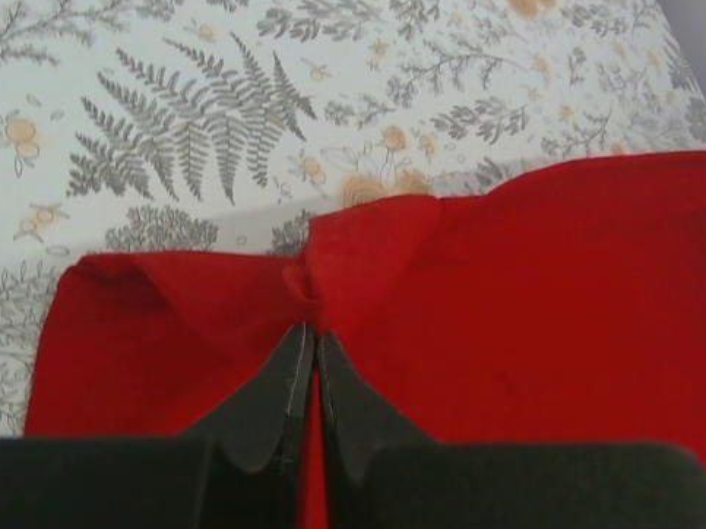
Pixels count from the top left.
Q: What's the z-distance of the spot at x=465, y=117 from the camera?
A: The camera is separated from the spot at x=465, y=117 by 429 mm.
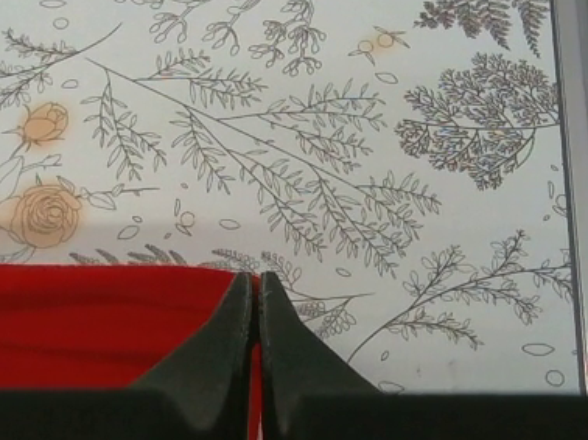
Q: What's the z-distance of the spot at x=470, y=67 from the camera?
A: The camera is separated from the spot at x=470, y=67 by 257 mm.
